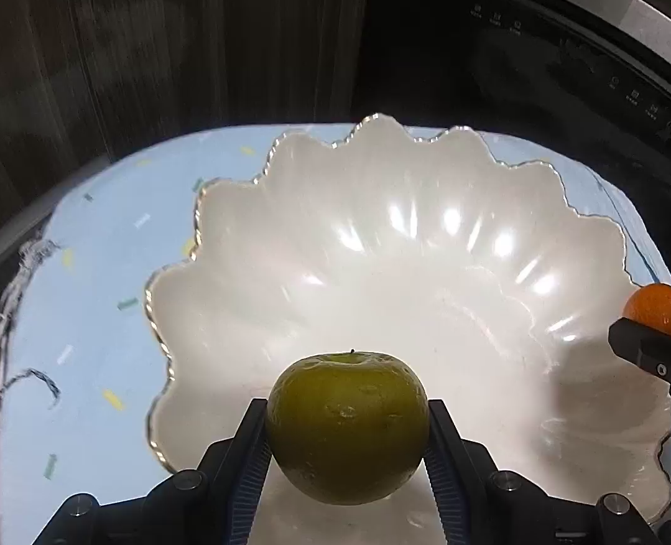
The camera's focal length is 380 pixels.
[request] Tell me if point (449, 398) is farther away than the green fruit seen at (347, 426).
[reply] Yes.
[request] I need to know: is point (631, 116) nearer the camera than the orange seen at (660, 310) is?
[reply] No.
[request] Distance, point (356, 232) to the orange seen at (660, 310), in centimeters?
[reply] Approx. 18.1 cm.
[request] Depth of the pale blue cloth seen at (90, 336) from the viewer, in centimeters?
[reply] Approx. 19.9 cm.
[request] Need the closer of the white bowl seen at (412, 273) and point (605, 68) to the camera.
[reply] The white bowl seen at (412, 273).
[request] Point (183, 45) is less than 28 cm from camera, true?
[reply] No.
